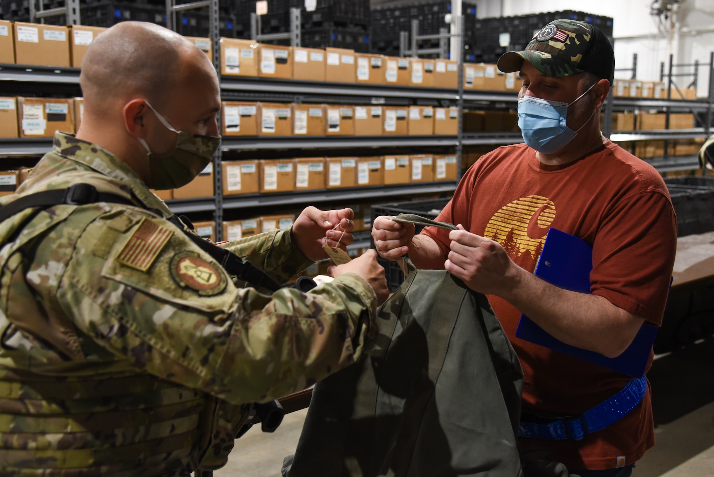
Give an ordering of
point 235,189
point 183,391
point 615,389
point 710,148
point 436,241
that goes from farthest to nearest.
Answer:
point 235,189 > point 710,148 > point 436,241 > point 615,389 > point 183,391

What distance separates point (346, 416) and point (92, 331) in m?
0.60

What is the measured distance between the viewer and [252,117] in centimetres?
435

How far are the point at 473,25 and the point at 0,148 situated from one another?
6171 mm

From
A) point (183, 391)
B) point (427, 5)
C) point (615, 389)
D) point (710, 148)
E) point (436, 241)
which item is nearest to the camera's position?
point (183, 391)

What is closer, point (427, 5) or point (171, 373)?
point (171, 373)

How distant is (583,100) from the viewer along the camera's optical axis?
4.65 ft

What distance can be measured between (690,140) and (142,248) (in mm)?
10289

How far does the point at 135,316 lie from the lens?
0.82 m

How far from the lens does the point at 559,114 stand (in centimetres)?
143

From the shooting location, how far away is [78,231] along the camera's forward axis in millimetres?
835

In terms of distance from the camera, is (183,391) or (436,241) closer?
(183,391)

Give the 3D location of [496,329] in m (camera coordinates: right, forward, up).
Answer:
(0.27, 1.18, -0.18)

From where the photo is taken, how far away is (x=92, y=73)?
98 cm

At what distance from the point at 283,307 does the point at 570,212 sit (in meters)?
0.75

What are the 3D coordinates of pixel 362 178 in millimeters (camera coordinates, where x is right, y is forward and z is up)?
(44, 5117, 511)

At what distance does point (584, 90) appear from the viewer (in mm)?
1416

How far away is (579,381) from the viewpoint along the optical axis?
1332 millimetres

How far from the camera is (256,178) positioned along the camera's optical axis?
448cm

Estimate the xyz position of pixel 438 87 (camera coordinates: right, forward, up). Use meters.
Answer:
(0.77, 5.64, 1.43)

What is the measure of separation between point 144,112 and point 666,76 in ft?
38.2

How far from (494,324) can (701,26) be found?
12.7m

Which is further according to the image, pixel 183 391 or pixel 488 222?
pixel 488 222
